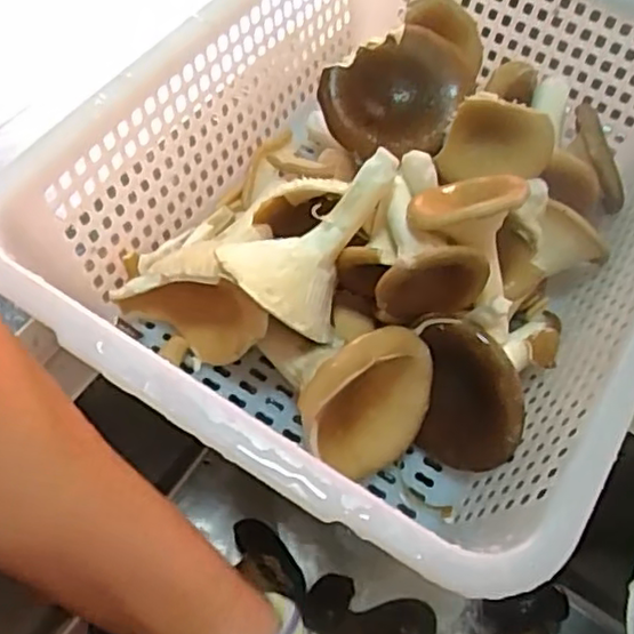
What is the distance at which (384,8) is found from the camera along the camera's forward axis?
21.21 inches

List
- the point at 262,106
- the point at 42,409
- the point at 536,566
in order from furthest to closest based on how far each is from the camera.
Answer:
the point at 262,106, the point at 42,409, the point at 536,566

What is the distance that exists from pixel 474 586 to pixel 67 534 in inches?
6.38

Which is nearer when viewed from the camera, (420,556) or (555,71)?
(420,556)

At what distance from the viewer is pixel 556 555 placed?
0.271m

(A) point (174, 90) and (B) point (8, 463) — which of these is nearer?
(B) point (8, 463)

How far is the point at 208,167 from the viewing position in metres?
0.467

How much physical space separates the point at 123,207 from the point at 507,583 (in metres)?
0.283

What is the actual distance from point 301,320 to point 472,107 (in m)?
0.160

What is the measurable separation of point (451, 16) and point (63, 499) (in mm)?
382

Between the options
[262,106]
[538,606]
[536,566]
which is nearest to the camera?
[536,566]

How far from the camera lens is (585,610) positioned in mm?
601

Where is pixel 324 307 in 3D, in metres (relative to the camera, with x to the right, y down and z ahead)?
(0.004, -0.005, 0.384)

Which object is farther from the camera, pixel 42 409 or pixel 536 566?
pixel 42 409

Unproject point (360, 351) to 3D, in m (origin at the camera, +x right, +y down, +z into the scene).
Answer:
(0.021, 0.016, 0.343)

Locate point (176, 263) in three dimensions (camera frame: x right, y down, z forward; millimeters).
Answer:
(-75, -29, 388)

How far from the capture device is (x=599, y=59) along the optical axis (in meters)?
0.480

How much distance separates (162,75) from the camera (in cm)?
39.9

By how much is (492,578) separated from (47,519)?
6.93 inches

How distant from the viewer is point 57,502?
0.299 meters

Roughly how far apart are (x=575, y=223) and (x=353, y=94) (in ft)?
0.494

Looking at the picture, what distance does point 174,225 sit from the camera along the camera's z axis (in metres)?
0.457

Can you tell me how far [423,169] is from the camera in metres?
0.397
